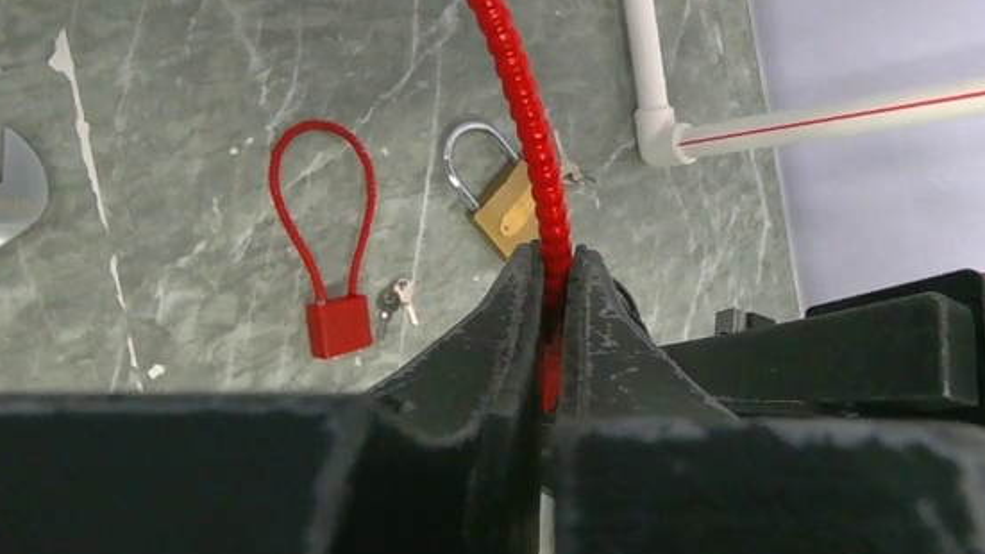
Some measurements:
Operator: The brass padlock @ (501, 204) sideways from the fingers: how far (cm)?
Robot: My estimate is 6.2 cm left.
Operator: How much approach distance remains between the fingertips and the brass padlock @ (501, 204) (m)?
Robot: That'd be 0.238 m.
